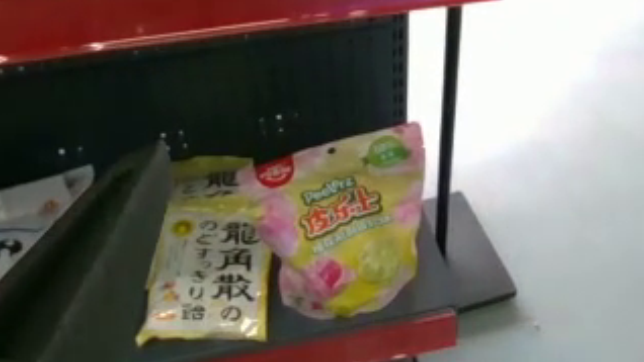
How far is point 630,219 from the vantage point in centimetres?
157.9

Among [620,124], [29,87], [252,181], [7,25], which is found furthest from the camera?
[620,124]

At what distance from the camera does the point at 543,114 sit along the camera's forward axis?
1.852 m

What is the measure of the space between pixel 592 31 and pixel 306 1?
196.3 centimetres

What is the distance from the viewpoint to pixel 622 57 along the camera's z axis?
6.569 ft

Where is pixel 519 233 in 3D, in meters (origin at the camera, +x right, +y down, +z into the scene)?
(0.477, 0.127, 1.568)

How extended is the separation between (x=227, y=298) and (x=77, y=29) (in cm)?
38.4

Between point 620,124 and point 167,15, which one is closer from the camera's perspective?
point 167,15

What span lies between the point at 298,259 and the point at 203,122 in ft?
0.907

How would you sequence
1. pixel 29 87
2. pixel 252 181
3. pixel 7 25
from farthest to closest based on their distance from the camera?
pixel 29 87, pixel 252 181, pixel 7 25

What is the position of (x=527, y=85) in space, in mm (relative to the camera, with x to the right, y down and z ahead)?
(613, -281, 1938)

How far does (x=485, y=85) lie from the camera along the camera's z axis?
195.0 cm

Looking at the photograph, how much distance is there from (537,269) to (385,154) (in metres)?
1.011

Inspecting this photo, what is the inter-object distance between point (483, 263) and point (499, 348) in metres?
0.189

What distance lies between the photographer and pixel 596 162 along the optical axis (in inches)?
67.62

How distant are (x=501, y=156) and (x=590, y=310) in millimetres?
499

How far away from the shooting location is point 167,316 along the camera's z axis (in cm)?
69.4

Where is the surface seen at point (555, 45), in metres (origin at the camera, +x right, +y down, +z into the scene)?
(0.745, -0.429, 2.065)

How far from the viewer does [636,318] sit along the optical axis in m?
1.382

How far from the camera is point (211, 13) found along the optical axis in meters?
0.389

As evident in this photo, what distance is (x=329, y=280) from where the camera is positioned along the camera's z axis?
0.659 meters

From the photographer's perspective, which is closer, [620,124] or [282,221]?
[282,221]

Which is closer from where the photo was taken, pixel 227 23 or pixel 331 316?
pixel 227 23
